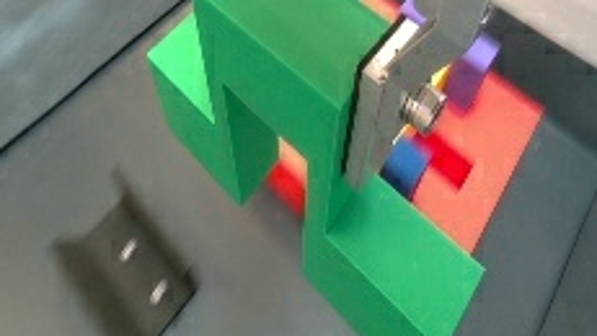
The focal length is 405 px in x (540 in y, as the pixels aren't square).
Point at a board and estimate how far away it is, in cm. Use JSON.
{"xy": [502, 148], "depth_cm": 42.2}
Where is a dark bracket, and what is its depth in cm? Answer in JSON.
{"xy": [127, 267], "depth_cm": 41.7}
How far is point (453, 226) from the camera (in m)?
0.385
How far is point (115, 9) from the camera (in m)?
0.539
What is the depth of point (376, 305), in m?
0.155
